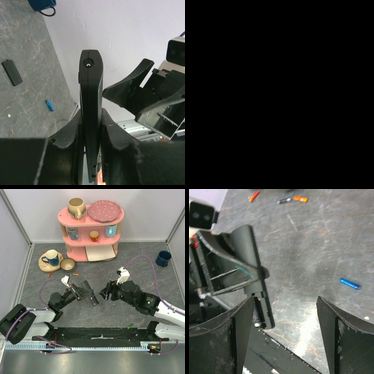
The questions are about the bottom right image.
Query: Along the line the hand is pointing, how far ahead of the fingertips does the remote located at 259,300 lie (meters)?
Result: Close to 0.035 m.
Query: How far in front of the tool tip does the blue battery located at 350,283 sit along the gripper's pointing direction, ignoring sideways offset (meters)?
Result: Approx. 0.116 m.
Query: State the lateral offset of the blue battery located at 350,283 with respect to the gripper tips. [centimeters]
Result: Maybe 13.8 cm right.
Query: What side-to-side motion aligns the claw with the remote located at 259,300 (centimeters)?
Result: Roughly 3.7 cm left.
